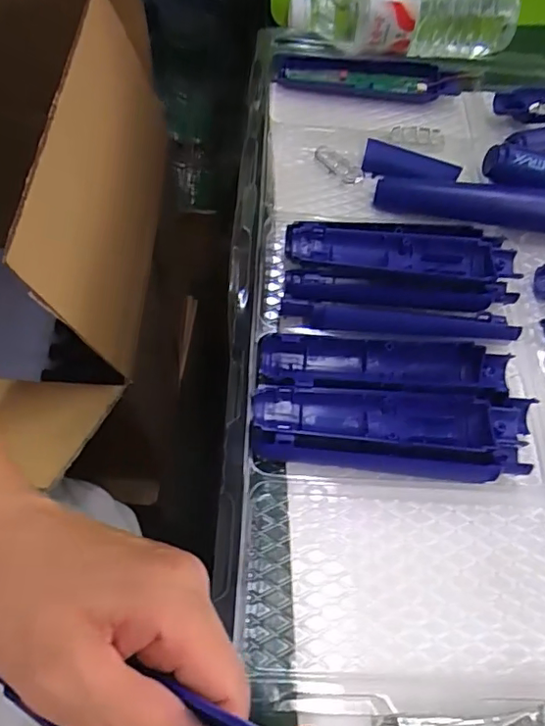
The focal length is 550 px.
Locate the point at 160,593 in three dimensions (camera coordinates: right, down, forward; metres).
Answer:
(-0.042, 0.086, 0.207)

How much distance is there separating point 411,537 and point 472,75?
1.375 feet

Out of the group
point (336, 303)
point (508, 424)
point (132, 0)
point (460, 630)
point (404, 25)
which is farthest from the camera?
point (132, 0)

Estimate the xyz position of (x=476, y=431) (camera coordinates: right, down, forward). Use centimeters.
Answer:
(13.2, 4.4, 35.1)

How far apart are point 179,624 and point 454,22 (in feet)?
1.790

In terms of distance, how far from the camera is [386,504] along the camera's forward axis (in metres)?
0.341

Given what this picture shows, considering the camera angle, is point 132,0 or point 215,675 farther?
point 132,0

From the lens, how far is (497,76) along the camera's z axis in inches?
19.75

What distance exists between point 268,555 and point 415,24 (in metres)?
0.471

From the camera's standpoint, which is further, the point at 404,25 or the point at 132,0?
the point at 132,0

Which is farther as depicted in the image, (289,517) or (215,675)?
(289,517)

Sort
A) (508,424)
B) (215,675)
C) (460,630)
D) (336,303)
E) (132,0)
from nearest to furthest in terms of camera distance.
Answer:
(215,675) < (460,630) < (508,424) < (336,303) < (132,0)

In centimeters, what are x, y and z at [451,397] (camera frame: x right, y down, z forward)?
(11.5, 2.2, 34.8)

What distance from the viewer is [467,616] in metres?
0.315

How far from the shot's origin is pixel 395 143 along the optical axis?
478 mm

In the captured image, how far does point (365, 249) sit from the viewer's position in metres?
0.402

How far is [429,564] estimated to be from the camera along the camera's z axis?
1.079 feet

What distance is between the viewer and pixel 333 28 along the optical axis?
486mm

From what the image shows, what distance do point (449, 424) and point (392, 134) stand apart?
279 millimetres

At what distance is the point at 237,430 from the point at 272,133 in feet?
0.875

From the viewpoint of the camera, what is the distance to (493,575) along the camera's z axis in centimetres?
32.6

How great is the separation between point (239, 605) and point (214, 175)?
840 millimetres

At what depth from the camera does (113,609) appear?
0.203 meters
